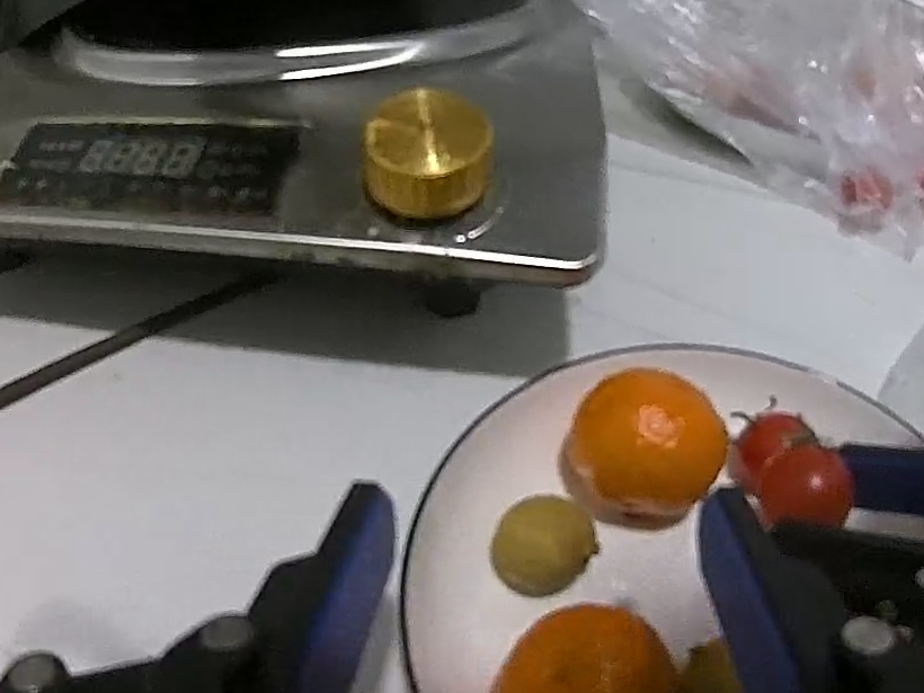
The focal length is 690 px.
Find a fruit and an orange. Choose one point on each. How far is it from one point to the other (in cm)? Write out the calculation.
Fruit: at (541, 549), depth ≈ 16.6 cm
Orange: at (585, 692), depth ≈ 12.5 cm
Difference across the image ≈ 2.0 cm
Depth difference = 16.6 - 12.5 = 4.1 cm
Distance = √(difference across the image² + depth difference²) = √(2.0² + 4.1²) = 4.6 cm
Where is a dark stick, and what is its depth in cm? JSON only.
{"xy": [178, 316], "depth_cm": 25.2}
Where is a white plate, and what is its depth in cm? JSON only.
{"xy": [460, 615], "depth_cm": 15.7}
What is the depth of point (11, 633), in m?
0.143
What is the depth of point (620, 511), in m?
0.191
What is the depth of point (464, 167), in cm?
18.9
